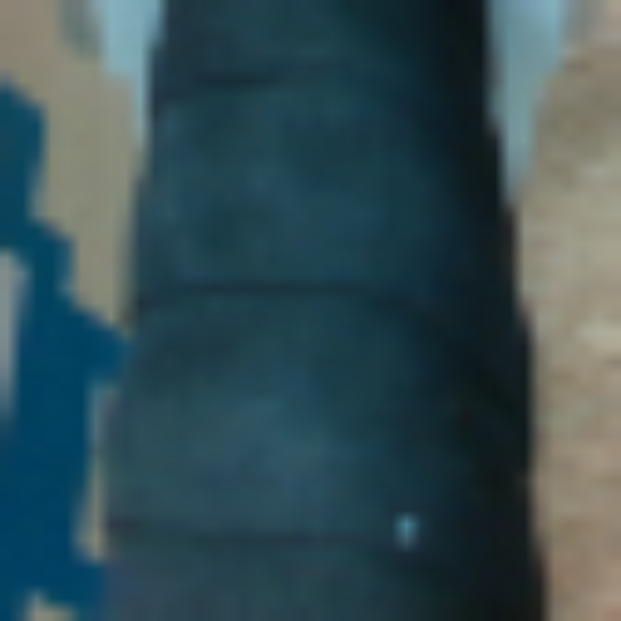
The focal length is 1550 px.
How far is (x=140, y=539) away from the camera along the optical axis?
111mm

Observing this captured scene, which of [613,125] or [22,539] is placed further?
[613,125]

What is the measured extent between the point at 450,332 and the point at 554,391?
0.490ft

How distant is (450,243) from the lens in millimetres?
121

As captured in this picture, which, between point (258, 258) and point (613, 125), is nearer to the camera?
point (258, 258)

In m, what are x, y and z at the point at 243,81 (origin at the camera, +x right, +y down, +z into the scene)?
(-0.005, -0.019, 0.127)

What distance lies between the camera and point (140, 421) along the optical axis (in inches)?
4.54

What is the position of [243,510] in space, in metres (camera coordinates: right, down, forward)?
(-0.004, 0.014, 0.108)

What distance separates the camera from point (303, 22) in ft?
0.423

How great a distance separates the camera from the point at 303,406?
0.362 feet

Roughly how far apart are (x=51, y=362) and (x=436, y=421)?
8.7cm

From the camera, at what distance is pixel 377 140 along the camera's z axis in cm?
12.3

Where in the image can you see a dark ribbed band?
(303,391)

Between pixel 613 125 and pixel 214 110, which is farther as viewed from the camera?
pixel 613 125

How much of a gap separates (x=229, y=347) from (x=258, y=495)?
1.2cm

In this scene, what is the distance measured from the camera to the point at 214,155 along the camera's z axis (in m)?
0.124

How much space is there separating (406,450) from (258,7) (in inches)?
1.68

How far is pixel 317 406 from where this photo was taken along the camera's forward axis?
0.110m
